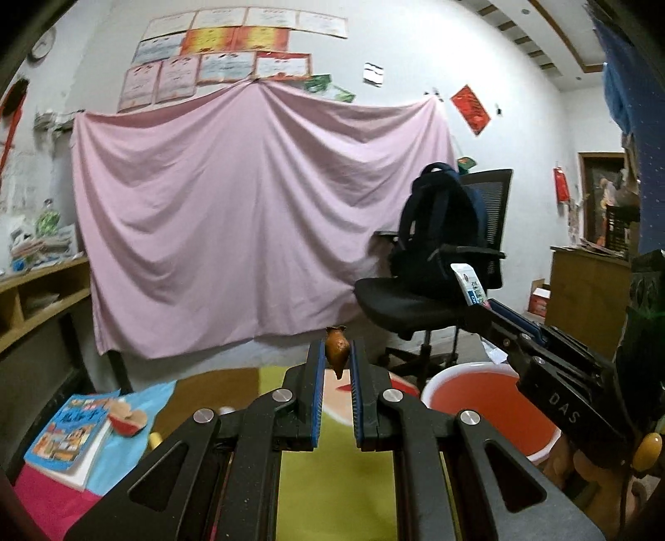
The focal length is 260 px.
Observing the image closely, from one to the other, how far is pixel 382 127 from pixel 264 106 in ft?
1.87

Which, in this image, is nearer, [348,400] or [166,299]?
[348,400]

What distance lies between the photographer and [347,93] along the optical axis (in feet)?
3.30

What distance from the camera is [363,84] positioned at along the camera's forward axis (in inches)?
40.09

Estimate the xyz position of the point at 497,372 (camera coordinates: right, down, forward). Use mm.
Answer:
(339, 189, 425)

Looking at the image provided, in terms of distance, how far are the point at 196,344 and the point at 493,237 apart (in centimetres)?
122.1

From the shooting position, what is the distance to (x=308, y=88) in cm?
93.7

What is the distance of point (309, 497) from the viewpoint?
6.69 inches

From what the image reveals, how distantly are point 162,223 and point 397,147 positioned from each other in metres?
1.12

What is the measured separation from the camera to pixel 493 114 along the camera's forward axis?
4.468 feet

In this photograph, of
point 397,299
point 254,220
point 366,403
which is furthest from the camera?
point 254,220

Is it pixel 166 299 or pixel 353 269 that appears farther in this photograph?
pixel 353 269

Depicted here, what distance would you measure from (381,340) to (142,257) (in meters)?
1.20

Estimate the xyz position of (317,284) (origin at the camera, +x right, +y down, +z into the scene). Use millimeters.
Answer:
(-73, 18, 1120)

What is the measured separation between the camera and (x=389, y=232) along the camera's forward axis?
1116 millimetres

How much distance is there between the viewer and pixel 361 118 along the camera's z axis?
1.02 m

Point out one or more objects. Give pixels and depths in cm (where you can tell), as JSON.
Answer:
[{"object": "colourful table mat", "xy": [333, 479], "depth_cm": 19.3}, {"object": "dark backpack", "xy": [441, 225], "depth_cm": 71.7}, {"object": "pink sheet", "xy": [249, 208], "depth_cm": 97.1}, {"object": "red-and-white scrap", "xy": [127, 418]}, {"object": "red bin", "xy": [486, 404], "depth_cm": 42.2}, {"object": "office chair", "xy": [420, 304], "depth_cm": 76.0}]

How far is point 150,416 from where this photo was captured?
0.25m
